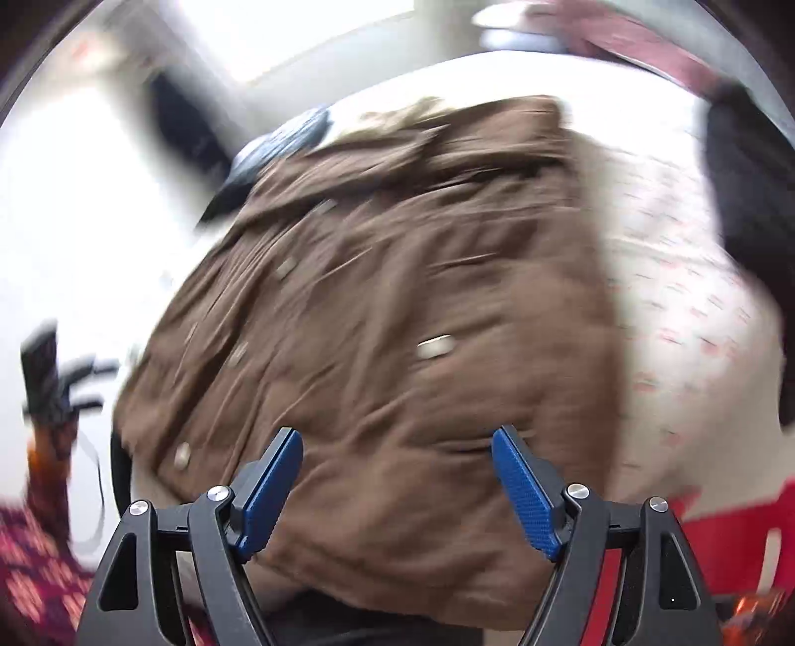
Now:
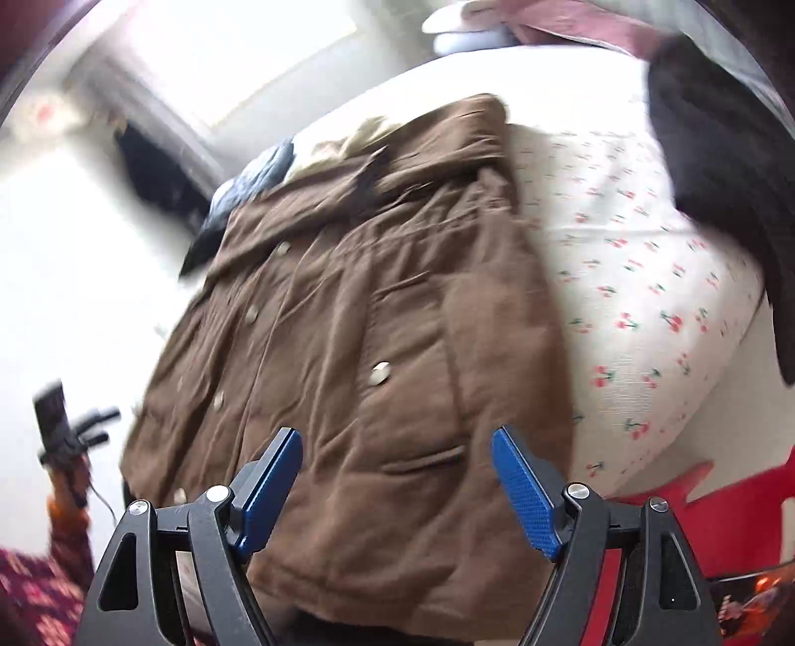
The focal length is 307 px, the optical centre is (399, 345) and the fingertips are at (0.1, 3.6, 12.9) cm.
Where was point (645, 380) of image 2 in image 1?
[683, 394]
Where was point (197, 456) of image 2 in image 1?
[206, 412]
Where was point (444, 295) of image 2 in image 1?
[509, 280]
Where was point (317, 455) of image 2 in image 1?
[360, 424]
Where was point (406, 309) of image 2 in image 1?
[466, 287]
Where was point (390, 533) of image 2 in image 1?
[444, 515]
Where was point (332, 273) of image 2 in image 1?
[382, 239]
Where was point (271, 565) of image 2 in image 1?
[296, 542]
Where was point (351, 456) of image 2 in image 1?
[404, 429]
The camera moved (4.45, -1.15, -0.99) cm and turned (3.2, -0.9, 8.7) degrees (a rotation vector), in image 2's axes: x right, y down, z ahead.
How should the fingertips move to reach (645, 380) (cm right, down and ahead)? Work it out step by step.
Match in image 1: (683, 394)
Lens distortion: too large to triangulate
Depth ≈ 14.5 cm
Right of the camera ≈ 15.4 cm
Down from the camera ≈ 2.2 cm
From the fingertips = (right, down, depth) - fingertips = (15.4, 2.2, 14.5) - (0.1, 3.6, 12.9) = (15.3, -1.4, 1.6) cm
Between the fingers? no
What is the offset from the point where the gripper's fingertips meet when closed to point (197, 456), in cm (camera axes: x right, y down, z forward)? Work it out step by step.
Match in image 1: (206, 412)
Lens distortion: too large to triangulate
Depth ≈ 25.9 cm
Right of the camera ≈ -21.6 cm
Down from the camera ≈ 12.0 cm
From the fingertips = (right, down, depth) - fingertips = (-21.6, 12.0, 25.9) - (0.1, 3.6, 12.9) = (-21.7, 8.4, 13.0) cm
Between the fingers? no
